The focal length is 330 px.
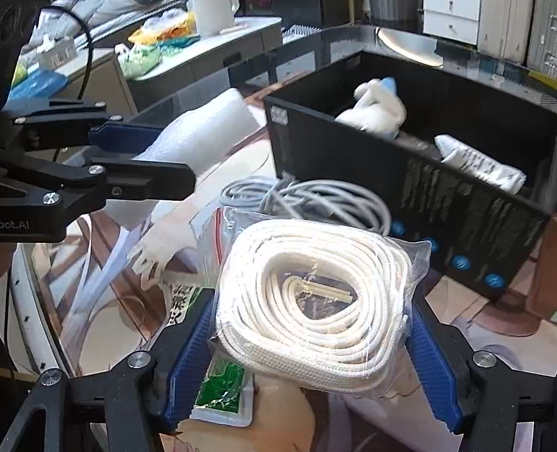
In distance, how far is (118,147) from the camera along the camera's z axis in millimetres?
173

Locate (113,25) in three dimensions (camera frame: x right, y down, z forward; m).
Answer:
(-0.950, -1.087, 1.386)

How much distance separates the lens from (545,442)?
0.149 ft

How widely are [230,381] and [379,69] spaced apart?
9.91 inches

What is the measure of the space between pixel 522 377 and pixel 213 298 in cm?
10.0

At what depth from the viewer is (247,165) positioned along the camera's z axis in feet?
0.894

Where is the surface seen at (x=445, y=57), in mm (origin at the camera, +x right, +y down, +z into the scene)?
(277, -285, 445)

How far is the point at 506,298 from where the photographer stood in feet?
0.504

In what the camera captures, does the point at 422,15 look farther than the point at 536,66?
Yes

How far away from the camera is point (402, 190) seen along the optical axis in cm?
15.9

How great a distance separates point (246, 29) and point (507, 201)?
113.5 centimetres

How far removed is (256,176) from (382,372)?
19.2 cm

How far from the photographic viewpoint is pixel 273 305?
10.9cm

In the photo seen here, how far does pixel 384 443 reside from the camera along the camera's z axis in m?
0.120

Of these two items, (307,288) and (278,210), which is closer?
(307,288)

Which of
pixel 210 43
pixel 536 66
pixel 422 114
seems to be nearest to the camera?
pixel 422 114

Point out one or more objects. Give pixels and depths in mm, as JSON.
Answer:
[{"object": "black box", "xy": [455, 187], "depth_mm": 132}, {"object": "white packet", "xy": [482, 165], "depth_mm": 181}, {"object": "green-and-white packet", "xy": [227, 383], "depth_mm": 149}]

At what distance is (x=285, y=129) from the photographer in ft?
0.652
